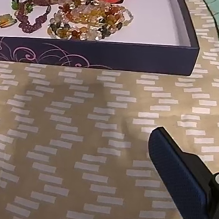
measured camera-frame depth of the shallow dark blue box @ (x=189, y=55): 19.0 cm.
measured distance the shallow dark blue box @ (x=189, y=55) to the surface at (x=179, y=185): 12.9 cm.
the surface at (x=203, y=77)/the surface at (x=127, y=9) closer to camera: The surface at (x=203, y=77).
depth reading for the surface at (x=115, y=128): 17.5 cm.
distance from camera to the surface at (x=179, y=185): 9.2 cm.
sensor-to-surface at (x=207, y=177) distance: 8.4 cm.
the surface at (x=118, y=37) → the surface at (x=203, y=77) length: 9.6 cm.
